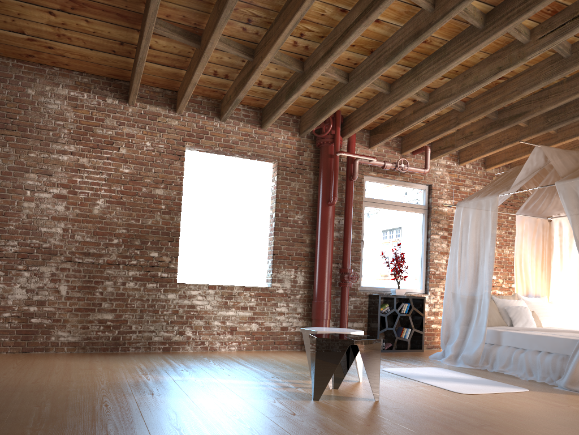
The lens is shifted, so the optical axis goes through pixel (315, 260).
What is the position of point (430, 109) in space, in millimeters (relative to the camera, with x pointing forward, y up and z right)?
(6364, 1932, 1475)

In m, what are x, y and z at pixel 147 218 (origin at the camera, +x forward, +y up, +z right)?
(6.32, 0.54, -2.11)

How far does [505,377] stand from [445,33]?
145 inches

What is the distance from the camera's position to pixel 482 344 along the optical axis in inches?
234

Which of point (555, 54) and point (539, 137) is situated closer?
point (555, 54)

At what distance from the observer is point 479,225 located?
20.7ft

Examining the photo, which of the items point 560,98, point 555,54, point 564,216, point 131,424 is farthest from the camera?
point 564,216

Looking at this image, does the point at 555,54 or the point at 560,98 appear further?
the point at 560,98

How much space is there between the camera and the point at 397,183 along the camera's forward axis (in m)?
8.01

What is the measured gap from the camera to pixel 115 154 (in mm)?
6188

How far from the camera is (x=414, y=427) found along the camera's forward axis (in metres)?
3.20

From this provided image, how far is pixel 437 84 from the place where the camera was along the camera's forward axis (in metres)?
6.17

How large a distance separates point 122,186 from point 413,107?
391 cm

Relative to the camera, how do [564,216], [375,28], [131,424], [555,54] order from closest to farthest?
[131,424]
[375,28]
[555,54]
[564,216]

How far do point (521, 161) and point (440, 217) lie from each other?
6.23 feet

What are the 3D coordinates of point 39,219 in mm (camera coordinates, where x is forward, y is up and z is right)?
(5819, 480, -3204)

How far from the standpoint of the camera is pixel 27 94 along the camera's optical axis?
19.1ft

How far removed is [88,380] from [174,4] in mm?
3502

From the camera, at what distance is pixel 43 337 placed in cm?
579

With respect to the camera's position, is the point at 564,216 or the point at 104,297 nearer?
the point at 104,297

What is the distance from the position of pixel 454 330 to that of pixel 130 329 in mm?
4125

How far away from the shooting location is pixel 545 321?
6.89 m

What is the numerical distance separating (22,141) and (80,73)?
1077 millimetres
